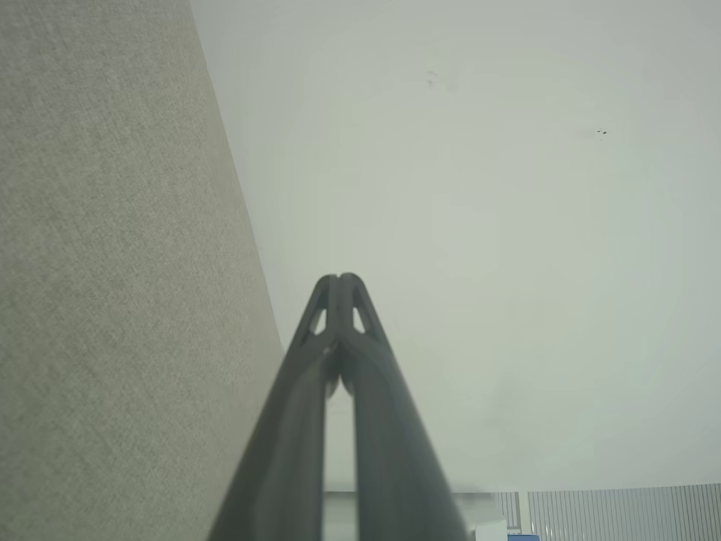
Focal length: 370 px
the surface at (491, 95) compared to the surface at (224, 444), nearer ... surface at (224, 444)
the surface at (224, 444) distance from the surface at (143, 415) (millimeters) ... 120
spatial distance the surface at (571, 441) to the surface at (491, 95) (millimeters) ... 967
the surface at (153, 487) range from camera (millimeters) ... 221
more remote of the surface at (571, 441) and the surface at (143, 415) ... surface at (571, 441)
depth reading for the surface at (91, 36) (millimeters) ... 182
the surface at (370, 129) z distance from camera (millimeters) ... 560
